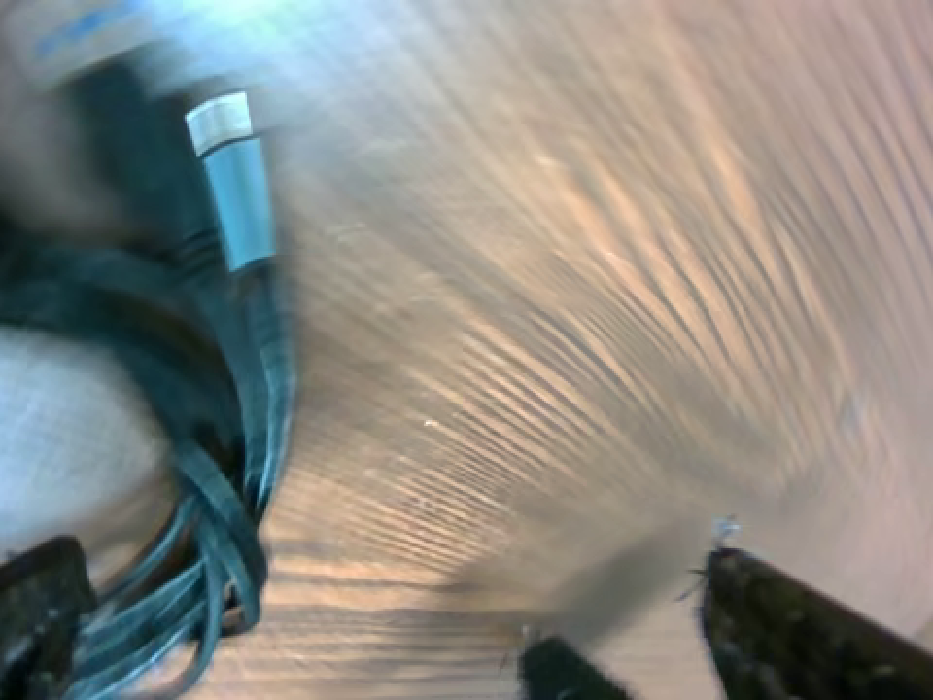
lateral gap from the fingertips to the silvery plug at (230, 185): left 3.3 cm
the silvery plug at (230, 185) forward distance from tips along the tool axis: 5.4 cm
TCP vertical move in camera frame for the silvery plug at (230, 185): up
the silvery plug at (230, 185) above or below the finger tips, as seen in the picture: above
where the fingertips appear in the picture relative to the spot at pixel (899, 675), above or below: above
